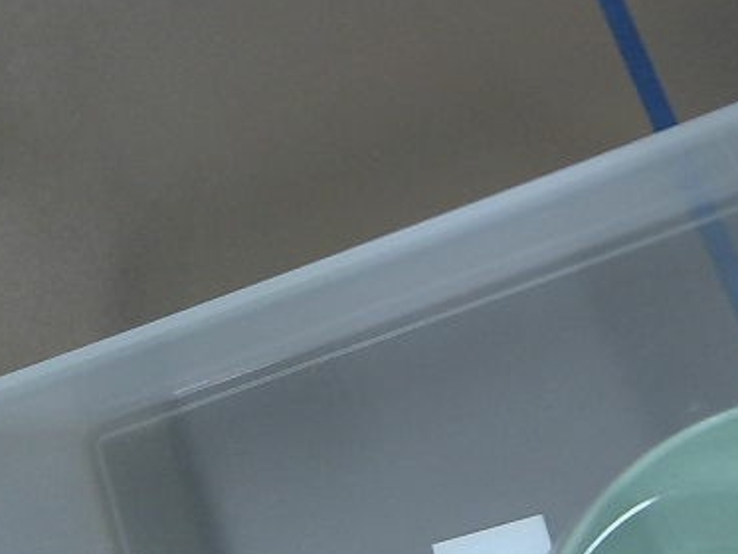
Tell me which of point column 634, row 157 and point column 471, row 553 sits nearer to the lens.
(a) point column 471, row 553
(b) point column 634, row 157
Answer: (b)
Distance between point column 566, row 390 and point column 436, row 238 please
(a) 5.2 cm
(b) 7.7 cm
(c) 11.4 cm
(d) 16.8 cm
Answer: (c)
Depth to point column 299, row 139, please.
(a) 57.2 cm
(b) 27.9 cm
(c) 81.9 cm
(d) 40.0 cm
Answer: (d)
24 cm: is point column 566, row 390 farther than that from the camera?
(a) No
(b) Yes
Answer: (b)
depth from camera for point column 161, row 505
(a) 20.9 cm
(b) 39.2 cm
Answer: (b)
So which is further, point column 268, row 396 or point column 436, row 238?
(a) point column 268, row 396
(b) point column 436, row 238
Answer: (a)
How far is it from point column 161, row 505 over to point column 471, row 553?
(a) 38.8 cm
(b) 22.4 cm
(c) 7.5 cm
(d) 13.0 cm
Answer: (d)
